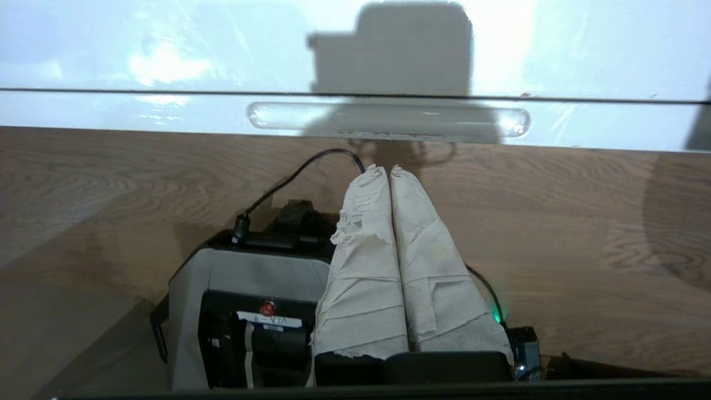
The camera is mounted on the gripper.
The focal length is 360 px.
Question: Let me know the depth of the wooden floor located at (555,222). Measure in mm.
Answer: Approx. 767 millimeters

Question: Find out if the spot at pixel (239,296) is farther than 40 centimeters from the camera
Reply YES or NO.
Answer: YES

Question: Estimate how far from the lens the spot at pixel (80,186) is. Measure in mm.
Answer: Approx. 969 millimeters

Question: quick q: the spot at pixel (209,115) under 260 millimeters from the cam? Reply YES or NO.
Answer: YES

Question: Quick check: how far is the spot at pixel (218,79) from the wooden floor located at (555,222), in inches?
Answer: Approx. 31.4 inches

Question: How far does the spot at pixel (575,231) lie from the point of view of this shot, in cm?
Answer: Approx. 76.6 centimeters

